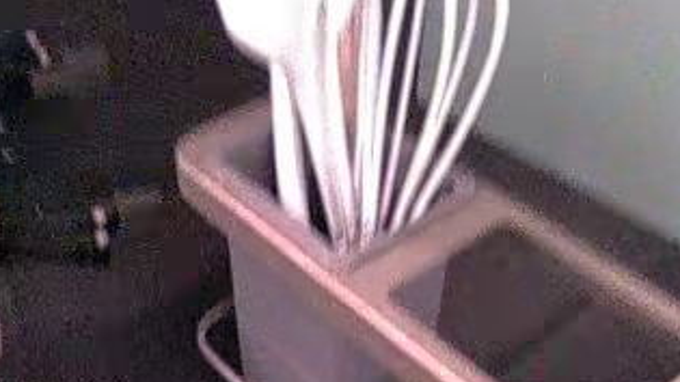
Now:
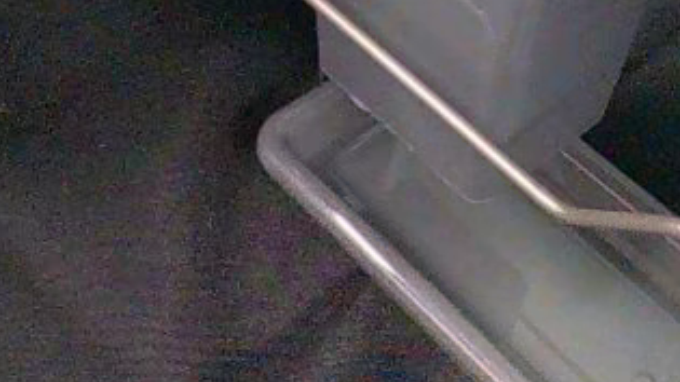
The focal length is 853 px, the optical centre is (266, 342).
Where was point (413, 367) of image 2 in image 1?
out of view
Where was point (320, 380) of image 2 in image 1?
out of view
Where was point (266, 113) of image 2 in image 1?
out of view
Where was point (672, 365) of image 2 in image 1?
out of view
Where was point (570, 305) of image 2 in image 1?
out of view
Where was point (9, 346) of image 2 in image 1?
out of view
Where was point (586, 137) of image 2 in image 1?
out of view
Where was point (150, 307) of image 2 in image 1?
out of view
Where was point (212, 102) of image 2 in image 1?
out of view
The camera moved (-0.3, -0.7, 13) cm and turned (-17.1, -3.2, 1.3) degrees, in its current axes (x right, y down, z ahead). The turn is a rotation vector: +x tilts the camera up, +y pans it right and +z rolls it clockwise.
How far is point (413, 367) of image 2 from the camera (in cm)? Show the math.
Match in image 1: out of view, so can't triangulate
Estimated depth ≈ 21.8 cm
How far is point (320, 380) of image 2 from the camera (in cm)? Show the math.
Match in image 1: out of view, so can't triangulate
Estimated depth ≈ 21.8 cm
